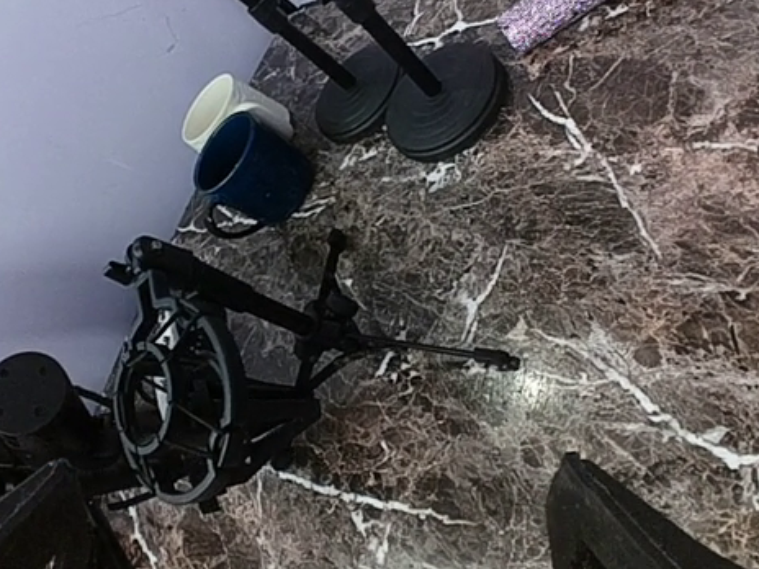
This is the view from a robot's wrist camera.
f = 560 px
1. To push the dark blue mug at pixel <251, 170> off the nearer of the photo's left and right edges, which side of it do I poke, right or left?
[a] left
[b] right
b
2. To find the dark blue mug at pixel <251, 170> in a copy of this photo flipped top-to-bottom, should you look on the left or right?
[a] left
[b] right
a
